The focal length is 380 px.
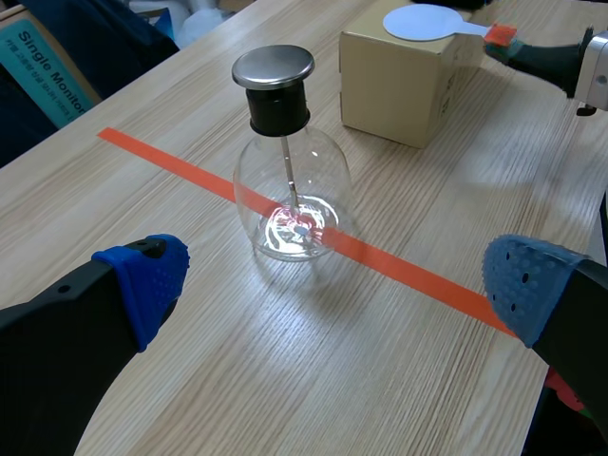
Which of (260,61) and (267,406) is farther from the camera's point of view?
(267,406)

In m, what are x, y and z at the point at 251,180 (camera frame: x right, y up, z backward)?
(-0.039, 0.039, -0.263)

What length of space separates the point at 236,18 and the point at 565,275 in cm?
67.7

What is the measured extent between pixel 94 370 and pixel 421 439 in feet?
0.70

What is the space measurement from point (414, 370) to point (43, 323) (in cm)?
23.5

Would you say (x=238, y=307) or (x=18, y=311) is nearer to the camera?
(x=18, y=311)

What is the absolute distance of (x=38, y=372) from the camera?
6.4 centimetres

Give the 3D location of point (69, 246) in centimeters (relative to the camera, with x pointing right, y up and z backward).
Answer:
(-23.1, -1.0, -36.0)

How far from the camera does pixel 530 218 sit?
315mm

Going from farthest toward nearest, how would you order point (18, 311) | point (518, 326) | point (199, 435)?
point (199, 435) → point (518, 326) → point (18, 311)

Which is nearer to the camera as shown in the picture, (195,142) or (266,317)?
(266,317)

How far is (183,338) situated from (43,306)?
23.7 cm

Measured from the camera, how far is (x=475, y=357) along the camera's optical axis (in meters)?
0.25

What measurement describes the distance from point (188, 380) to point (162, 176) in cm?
22.9

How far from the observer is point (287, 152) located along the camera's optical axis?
0.821ft

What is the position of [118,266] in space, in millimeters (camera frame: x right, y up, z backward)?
(-42, -7, -83)

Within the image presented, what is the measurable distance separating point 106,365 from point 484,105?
442 millimetres

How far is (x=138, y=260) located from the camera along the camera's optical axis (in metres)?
0.09

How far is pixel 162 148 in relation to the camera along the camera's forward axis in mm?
434

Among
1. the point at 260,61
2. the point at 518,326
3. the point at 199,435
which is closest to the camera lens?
the point at 518,326

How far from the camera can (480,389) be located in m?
0.24

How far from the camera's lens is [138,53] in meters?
0.60

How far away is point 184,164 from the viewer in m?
0.41
